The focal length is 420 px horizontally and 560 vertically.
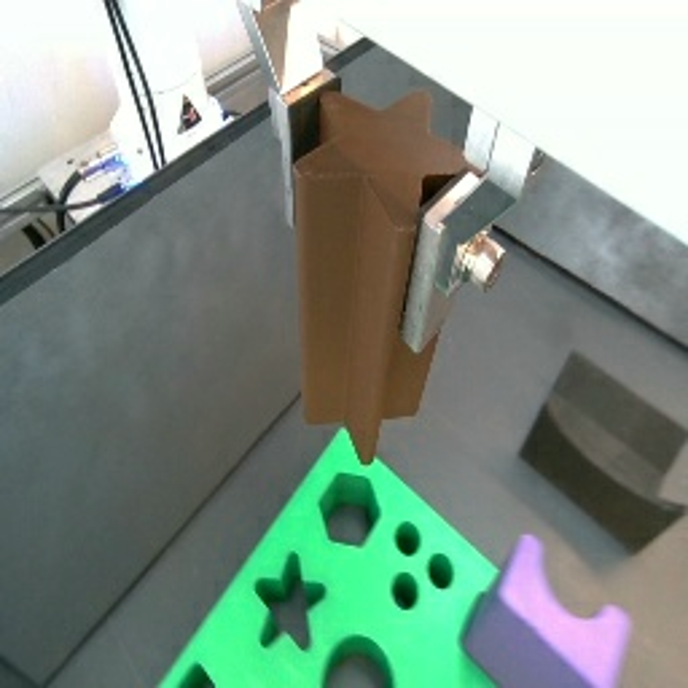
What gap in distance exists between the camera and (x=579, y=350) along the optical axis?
0.503 metres

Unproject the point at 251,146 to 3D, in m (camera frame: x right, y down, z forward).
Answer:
(-0.090, -0.160, 0.446)

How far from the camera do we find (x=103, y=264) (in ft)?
1.206

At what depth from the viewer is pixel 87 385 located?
1.181 feet

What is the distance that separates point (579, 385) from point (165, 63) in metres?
0.557

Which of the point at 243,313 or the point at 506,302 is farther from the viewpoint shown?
the point at 506,302

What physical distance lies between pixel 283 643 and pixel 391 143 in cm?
28.8

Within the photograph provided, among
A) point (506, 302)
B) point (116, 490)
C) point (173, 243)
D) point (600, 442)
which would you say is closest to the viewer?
point (116, 490)

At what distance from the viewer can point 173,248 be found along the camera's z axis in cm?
40.1

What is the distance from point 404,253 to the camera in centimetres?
11.3

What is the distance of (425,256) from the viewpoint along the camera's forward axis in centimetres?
11.0

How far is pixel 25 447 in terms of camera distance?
1.095 ft

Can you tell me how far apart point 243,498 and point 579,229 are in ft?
1.605

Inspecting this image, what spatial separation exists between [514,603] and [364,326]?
0.551 feet

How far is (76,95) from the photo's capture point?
2.330 feet

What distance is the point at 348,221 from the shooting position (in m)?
0.127

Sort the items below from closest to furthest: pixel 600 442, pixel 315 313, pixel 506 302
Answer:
pixel 315 313 → pixel 600 442 → pixel 506 302

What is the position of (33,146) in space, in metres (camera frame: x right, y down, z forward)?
(-0.500, -0.249, 0.689)

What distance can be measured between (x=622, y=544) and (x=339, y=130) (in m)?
0.420

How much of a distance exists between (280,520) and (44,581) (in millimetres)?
197

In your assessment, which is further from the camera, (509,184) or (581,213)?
(581,213)

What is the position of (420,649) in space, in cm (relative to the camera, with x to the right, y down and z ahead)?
(6.3, 16.8, 31.0)

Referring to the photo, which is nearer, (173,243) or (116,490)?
(116,490)
